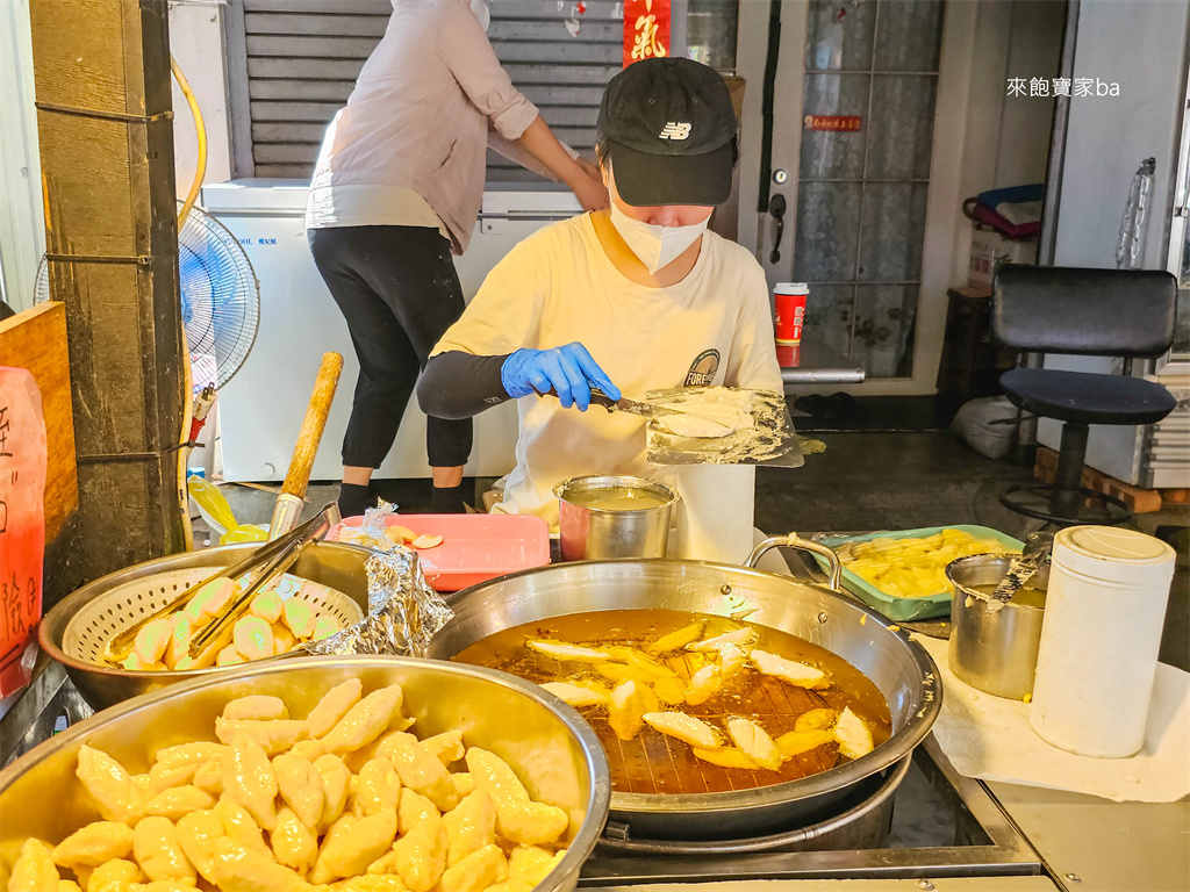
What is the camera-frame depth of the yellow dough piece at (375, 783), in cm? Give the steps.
Edge pixels: (374, 758), (373, 814)
Real span across the view ≈ 4.6 cm
Apparent span = √((374 − 373)² + (814 − 758)²) = 56 px
Focal length ≈ 960 px
Depth = focal length × real span ÷ apparent span = 960 × 4.6 ÷ 56 = 78.9 cm
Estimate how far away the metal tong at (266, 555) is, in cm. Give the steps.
Edge pixels: (106, 661), (336, 506)
Real span across the view ≈ 33.6 cm
Apparent span = √((336 − 106)² + (661 − 506)²) = 277 px
Depth = focal length × real span ÷ apparent span = 960 × 33.6 ÷ 277 = 116.4 cm
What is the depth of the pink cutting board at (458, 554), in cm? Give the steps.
Edge pixels: (387, 523), (548, 524)
Real span across the view ≈ 25.1 cm
Apparent span = √((548 − 387)² + (524 − 523)²) = 161 px
Depth = focal length × real span ÷ apparent span = 960 × 25.1 ÷ 161 = 149.7 cm
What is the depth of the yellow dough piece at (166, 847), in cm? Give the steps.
Edge pixels: (158, 816), (190, 885)
Real span across the view ≈ 5.6 cm
Apparent span = √((190 − 158)² + (885 − 816)²) = 76 px
Depth = focal length × real span ÷ apparent span = 960 × 5.6 ÷ 76 = 70.7 cm
